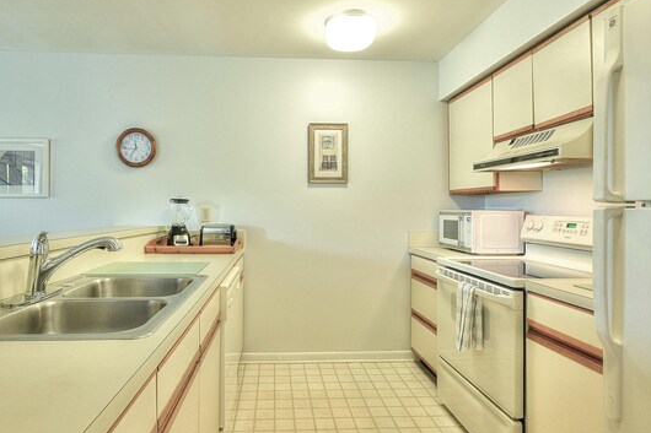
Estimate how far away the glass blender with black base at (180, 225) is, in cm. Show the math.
Endpoints: (180, 198), (179, 246)
Real size ≈ 35.4 cm
Size in pixels = √((180 - 179)² + (246 - 198)²) = 48 px
Focal length ≈ 360 px
Depth = focal length × real size / size in pixels = 360 × 35.4 / 48 = 265.5 cm
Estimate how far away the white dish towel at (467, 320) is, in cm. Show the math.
Endpoints: (469, 282), (469, 349)
Real size ≈ 32.3 cm
Size in pixels = 349 - 282 = 67 px
Depth = focal length × real size / size in pixels = 360 × 32.3 / 67 = 173.6 cm
